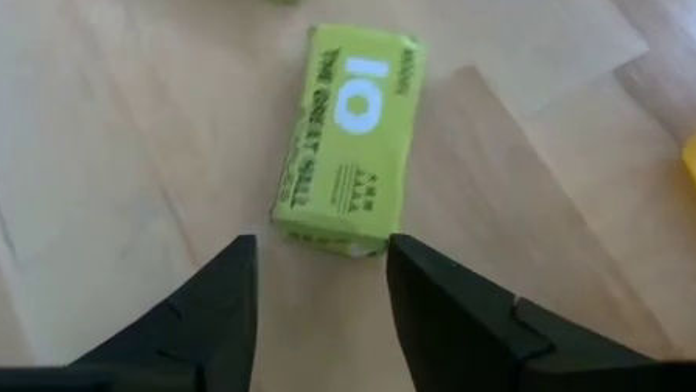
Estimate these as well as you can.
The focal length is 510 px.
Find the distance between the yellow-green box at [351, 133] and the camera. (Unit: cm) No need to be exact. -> Approximately 11 cm
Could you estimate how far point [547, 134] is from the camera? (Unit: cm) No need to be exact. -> Approximately 14 cm
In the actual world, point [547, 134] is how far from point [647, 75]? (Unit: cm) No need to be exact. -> Approximately 3 cm
